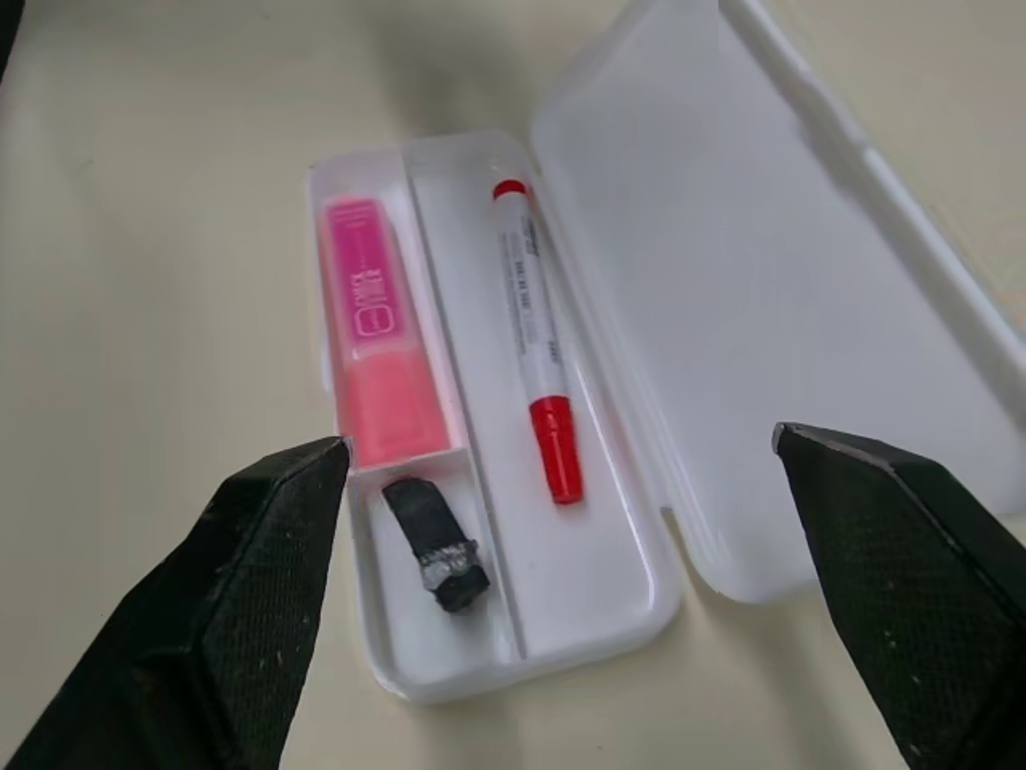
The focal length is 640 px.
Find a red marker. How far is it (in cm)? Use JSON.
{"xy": [542, 372], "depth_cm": 20.7}
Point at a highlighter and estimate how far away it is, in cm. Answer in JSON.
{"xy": [387, 393], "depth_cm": 19.9}
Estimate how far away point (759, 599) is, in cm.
16.3
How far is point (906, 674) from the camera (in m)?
0.07
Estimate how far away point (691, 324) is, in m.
0.19
